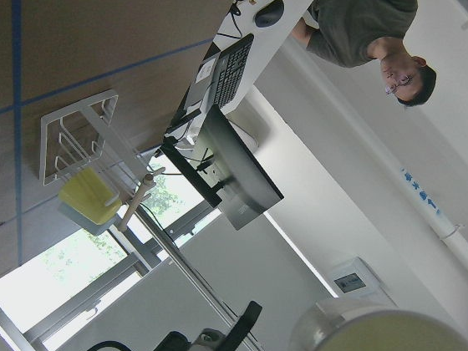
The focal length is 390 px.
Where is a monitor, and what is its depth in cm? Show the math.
Pixel: (226, 173)
Opposite edges: (197, 138), (256, 216)
Size in the image = √((256 − 197)² + (216 − 138)²) = 98 px
Actual size ≈ 30.8 cm
Depth = focal length × actual size ÷ size in the image = 390 × 30.8 ÷ 98 = 122.6 cm
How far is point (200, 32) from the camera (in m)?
0.722
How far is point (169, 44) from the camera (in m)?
0.678
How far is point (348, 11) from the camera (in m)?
1.652
